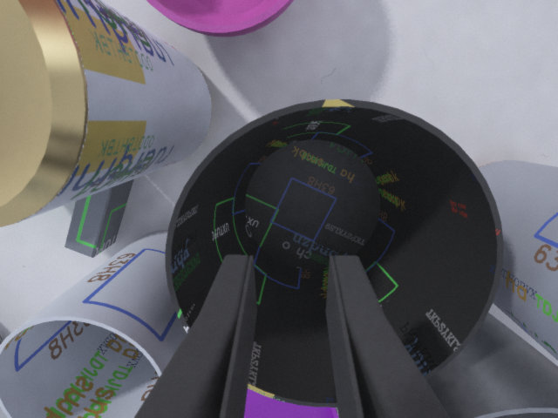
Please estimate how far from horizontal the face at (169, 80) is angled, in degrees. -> Roughly 90°
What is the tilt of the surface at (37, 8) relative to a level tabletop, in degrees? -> Roughly 45°
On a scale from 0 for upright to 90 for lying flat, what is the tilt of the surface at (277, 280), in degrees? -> Roughly 14°
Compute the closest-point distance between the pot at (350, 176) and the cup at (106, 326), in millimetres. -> Roughly 13 mm
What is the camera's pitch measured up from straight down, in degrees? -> Roughly 16°
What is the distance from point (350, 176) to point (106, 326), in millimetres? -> Roughly 139 mm
